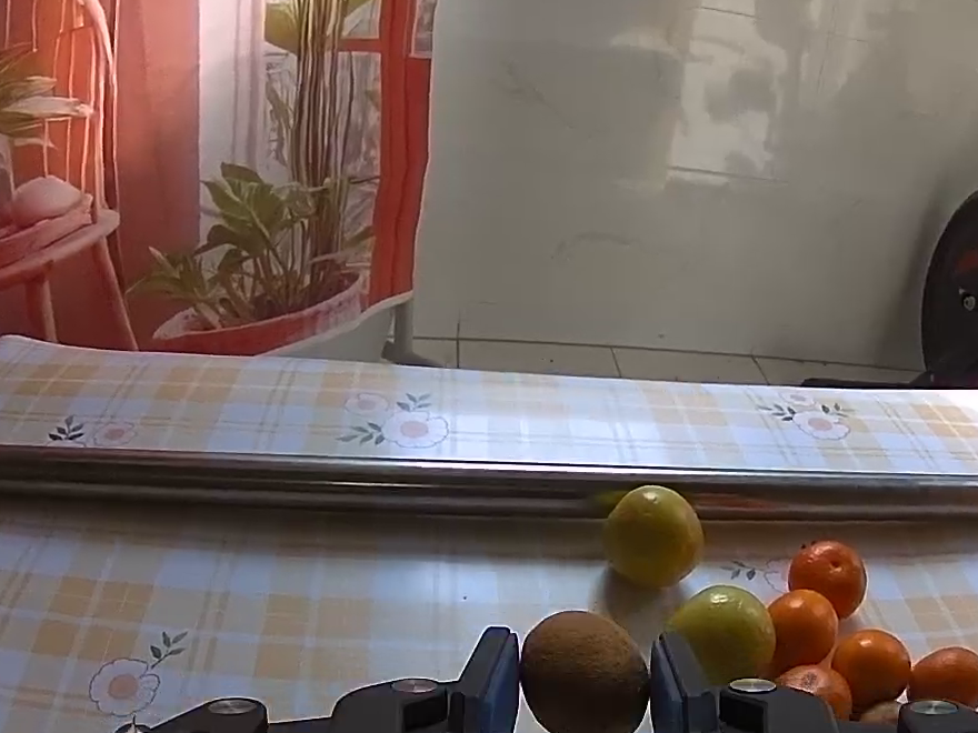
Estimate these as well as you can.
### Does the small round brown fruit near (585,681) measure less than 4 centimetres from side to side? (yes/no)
yes

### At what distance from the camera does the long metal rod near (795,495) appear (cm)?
around 44.1 centimetres

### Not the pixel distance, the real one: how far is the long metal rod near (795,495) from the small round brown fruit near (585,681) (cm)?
around 32.4 centimetres

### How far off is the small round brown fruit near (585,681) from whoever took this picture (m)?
around 0.139 metres

